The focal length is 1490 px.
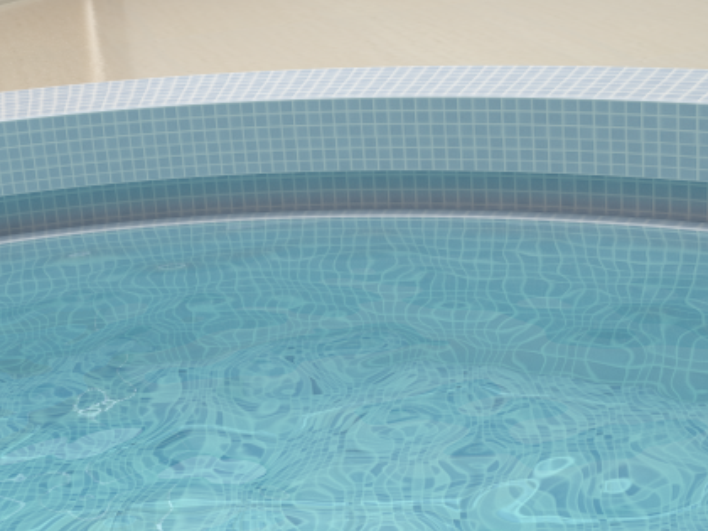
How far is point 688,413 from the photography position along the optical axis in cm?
277

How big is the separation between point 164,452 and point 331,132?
1.39 meters

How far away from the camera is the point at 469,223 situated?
393cm

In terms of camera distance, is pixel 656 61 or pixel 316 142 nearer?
pixel 316 142

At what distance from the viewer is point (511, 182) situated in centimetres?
399

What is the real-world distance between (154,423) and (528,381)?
74 centimetres

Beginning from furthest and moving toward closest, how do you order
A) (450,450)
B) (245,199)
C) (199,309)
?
(245,199) → (199,309) → (450,450)

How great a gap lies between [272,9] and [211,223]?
1851mm

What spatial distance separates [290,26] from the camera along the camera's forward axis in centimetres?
537

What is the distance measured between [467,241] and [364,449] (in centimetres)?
115

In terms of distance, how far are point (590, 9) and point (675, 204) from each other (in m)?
1.64

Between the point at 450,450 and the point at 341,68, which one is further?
the point at 341,68

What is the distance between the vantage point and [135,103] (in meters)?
4.01

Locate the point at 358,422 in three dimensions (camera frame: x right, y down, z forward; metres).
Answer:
(0.01, 0.30, 2.85)

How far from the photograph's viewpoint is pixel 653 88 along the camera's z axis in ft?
12.4

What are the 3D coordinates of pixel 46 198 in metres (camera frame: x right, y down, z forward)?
(-0.84, -0.18, 4.14)

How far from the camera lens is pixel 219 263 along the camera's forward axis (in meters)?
3.77

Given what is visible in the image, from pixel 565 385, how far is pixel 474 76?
52.7 inches

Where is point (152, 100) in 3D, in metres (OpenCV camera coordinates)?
(-0.54, -0.44, 4.04)

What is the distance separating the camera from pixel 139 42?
5258 millimetres

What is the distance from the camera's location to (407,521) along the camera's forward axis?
248 cm

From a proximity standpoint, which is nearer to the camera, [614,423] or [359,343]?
[614,423]

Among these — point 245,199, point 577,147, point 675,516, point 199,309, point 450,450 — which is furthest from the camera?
point 245,199
